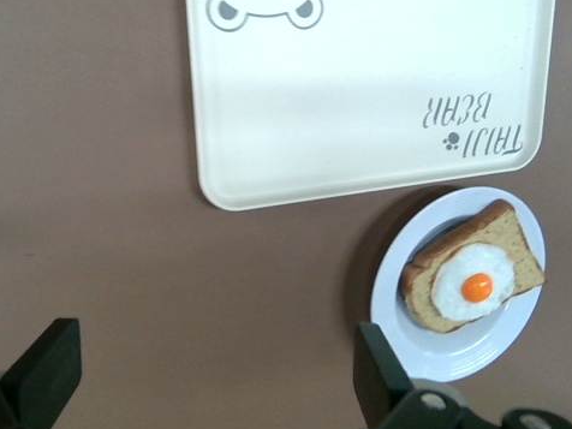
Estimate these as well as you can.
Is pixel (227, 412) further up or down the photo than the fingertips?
Down
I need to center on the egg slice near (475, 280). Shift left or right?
Right
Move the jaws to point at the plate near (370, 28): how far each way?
Right 12.3 centimetres and up 17.1 centimetres
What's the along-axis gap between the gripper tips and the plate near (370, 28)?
About 27.9 centimetres
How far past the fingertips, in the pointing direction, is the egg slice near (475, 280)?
About 30.0 centimetres
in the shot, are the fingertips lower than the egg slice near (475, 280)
Yes
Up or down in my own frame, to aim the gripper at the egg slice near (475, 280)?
Down
